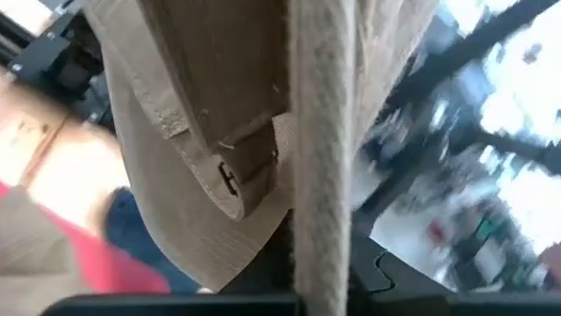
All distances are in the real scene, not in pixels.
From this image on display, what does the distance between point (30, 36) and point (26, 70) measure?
79mm

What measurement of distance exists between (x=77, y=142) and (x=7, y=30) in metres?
0.18

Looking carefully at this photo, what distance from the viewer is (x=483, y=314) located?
3.4 centimetres

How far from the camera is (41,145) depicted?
444 millimetres

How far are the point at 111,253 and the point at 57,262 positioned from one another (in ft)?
0.17

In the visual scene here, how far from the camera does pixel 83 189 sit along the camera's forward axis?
458 millimetres

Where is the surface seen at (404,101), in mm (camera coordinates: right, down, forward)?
(200, -90, 555)

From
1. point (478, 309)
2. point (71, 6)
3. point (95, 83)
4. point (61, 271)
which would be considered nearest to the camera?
point (478, 309)

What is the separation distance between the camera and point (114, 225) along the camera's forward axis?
1.448ft

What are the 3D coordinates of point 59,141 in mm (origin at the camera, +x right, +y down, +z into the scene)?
(-302, -22, 470)

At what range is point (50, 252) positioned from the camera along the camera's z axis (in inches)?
13.01

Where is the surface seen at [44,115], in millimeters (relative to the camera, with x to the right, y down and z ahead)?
(-325, -58, 474)

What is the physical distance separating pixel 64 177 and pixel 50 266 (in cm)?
15.1

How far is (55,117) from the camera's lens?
486 mm

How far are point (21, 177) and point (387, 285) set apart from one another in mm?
468

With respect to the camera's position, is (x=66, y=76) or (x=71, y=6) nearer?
(x=66, y=76)

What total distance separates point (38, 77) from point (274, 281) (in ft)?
1.78

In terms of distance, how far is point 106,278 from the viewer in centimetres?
35.6

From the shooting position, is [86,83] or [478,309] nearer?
[478,309]

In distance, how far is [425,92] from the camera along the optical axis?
0.54 meters

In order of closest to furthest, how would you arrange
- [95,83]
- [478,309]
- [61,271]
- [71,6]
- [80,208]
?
[478,309], [61,271], [80,208], [95,83], [71,6]

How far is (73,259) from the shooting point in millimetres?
341
